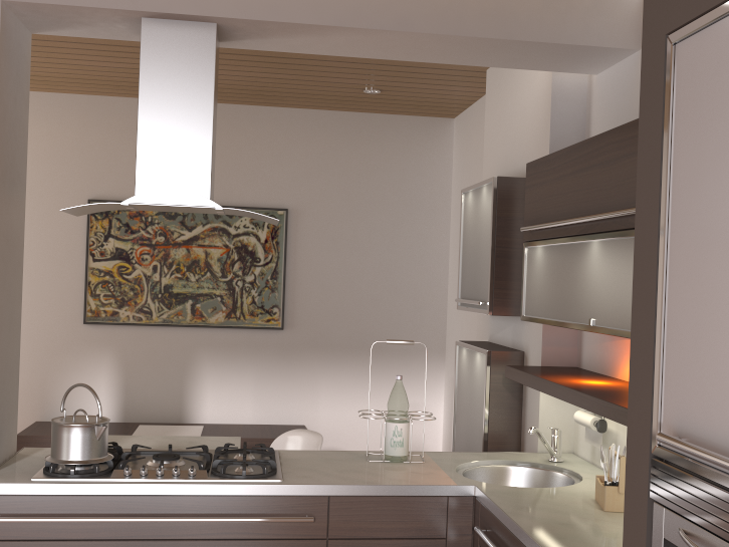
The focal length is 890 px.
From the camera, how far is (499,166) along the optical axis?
434cm

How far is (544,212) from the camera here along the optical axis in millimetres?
3132

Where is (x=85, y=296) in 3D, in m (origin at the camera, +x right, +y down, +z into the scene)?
(-1.78, 0.15, 5.72)

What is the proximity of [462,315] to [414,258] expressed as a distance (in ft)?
2.03

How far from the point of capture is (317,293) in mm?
5931

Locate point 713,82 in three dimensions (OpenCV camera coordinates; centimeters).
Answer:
(57, -31, 146)

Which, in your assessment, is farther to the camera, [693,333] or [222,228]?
[222,228]

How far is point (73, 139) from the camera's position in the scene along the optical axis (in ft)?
18.8

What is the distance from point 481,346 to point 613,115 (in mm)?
1216

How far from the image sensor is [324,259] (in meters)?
5.94

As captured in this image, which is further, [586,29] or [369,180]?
[369,180]

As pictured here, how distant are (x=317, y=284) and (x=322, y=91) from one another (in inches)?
51.1

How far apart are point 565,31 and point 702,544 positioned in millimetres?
2119

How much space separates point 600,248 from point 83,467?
5.92 ft

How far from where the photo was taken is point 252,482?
9.57 feet

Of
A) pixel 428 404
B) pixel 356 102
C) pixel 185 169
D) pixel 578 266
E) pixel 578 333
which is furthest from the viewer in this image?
pixel 428 404

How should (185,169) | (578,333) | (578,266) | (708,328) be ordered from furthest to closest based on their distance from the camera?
(578,333) > (185,169) > (578,266) > (708,328)

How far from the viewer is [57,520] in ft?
9.10

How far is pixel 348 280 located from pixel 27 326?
2078 mm

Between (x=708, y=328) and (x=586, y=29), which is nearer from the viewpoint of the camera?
(x=708, y=328)

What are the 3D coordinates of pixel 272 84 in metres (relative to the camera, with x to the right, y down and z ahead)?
(-0.54, -1.10, 5.22)

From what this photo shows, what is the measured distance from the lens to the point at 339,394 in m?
5.95

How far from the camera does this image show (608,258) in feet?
8.45
